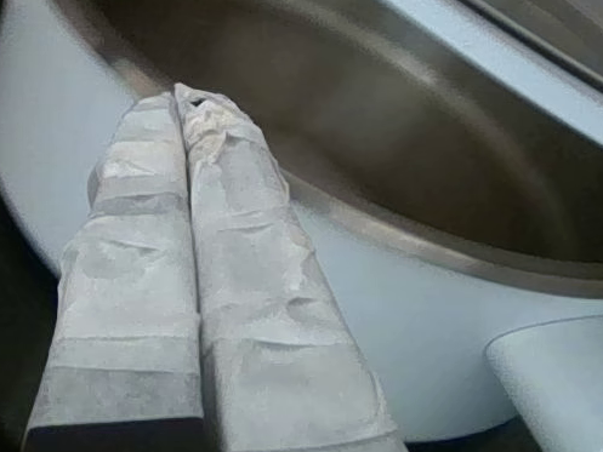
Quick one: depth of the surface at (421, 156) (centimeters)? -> 46.4 cm.
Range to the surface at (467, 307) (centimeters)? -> 27.7 cm.
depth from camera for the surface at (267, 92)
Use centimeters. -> 47.9 cm.
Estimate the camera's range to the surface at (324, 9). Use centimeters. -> 49.8 cm.
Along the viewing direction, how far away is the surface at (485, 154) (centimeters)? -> 45.8 cm.
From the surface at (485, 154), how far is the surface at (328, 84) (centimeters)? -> 9.9 cm.
